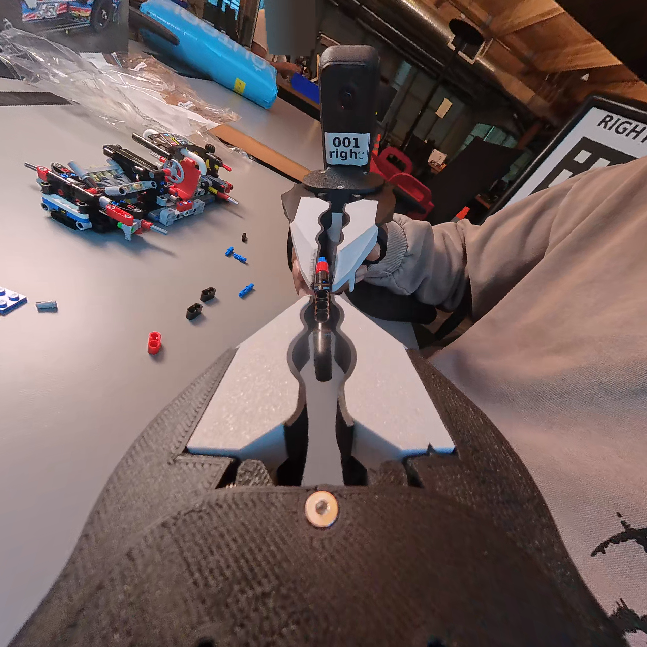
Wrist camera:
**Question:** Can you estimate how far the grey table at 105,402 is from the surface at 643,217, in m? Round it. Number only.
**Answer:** 0.42

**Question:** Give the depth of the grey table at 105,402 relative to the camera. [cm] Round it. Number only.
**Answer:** 16

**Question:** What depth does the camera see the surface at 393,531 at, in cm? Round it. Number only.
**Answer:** 5

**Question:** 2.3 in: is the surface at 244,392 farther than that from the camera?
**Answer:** Yes.

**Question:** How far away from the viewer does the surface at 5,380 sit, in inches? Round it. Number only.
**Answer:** 6

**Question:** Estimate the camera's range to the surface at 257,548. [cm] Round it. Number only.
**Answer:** 5

